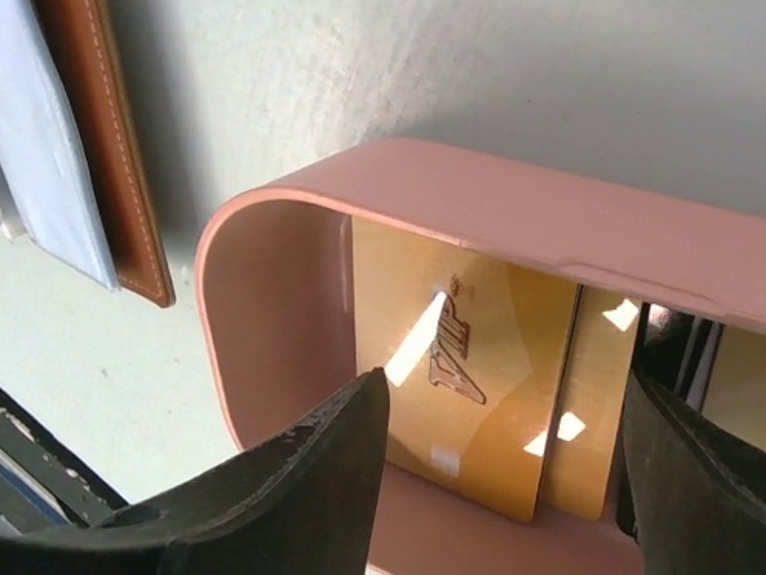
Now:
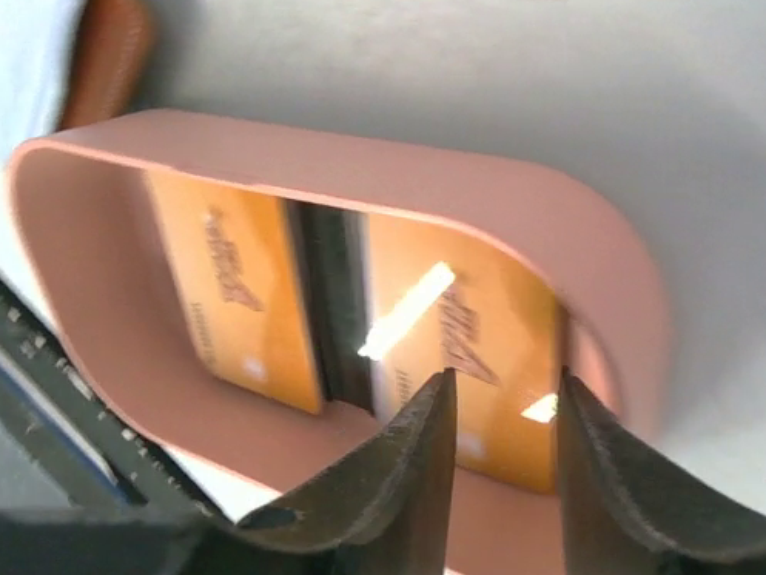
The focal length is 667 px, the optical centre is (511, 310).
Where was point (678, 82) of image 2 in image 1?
[407, 43]
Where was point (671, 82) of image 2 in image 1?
[401, 44]
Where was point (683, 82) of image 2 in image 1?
[410, 43]
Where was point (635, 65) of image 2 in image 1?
[370, 34]
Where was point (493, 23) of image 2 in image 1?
[254, 17]
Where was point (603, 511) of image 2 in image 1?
on the gripper
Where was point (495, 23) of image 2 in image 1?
[255, 17]
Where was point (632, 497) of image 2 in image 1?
on the gripper
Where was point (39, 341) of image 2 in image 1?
out of view
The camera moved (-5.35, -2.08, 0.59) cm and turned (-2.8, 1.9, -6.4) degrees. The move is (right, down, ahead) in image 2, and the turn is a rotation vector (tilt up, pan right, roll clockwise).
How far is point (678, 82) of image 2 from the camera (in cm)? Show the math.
In image 1: (407, 43)
Lens distortion: small
Without the rotation = (407, 43) rotated by (2.8, -1.9, 6.4) degrees = (415, -9)
Parallax in x = 415 − 678 = -263 px
Pixels from centre = 415 − 511 = -96 px
Depth = (focal length × move right − pixels from centre × move ahead) ÷ parallax = (667 × (-5.35) − (-96) × 0.59) ÷ (-263) = (-3568.45 − (-56.64)) ÷ (-263) = -3511.81 ÷ (-263) = 13.4 cm
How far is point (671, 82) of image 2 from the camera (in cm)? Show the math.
In image 1: (401, 44)
Lens distortion: small
Without the rotation = (401, 44) rotated by (2.8, -1.9, 6.4) degrees = (409, -8)
Parallax in x = 409 − 671 = -262 px
Pixels from centre = 409 − 511 = -102 px
Depth = (focal length × move right − pixels from centre × move ahead) ÷ parallax = (667 × (-5.35) − (-102) × 0.59) ÷ (-262) = (-3568.45 − (-60.18)) ÷ (-262) = -3508.27 ÷ (-262) = 13.4 cm
